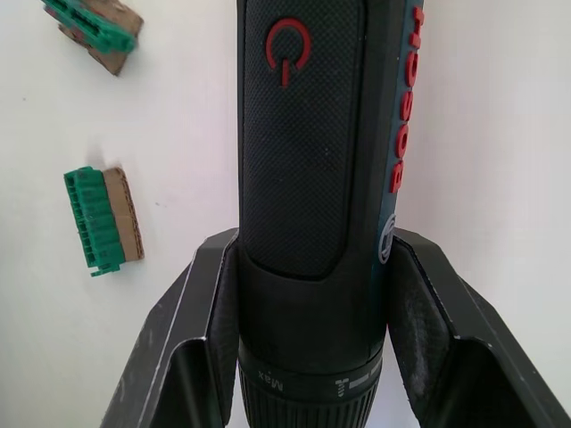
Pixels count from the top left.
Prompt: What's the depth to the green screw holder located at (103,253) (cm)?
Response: about 15.9cm

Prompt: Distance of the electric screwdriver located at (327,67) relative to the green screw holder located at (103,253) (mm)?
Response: about 141mm

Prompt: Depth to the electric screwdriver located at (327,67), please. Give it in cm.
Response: about 6.2cm

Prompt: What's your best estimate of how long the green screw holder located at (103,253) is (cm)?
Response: about 4.8cm

